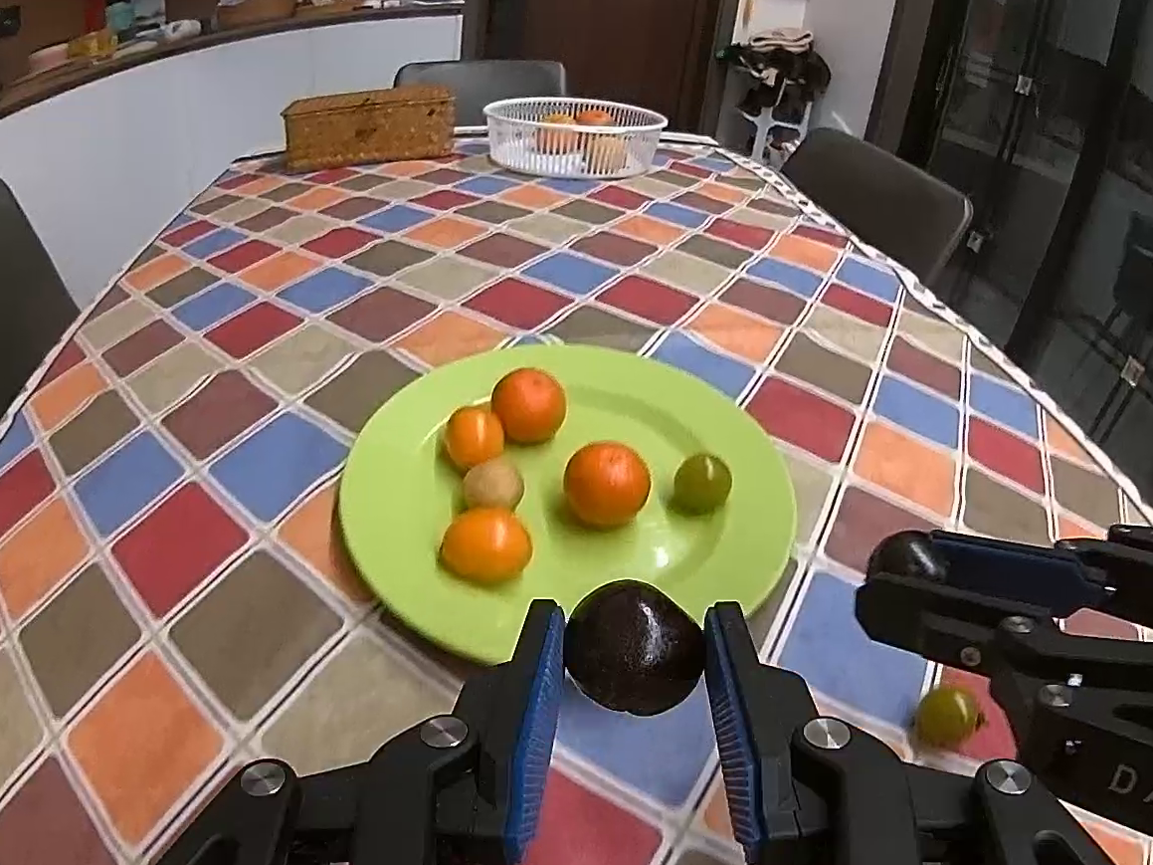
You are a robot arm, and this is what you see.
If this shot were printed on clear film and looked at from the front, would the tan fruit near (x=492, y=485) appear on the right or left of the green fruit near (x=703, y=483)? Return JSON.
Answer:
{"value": "left"}
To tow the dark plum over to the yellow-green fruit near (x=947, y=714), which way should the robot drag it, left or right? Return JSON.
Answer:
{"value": "right"}
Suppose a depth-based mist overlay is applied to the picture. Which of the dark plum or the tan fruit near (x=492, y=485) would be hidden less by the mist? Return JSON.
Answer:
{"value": "the dark plum"}
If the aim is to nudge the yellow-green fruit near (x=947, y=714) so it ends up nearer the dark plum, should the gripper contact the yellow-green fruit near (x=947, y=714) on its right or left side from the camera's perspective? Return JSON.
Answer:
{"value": "right"}
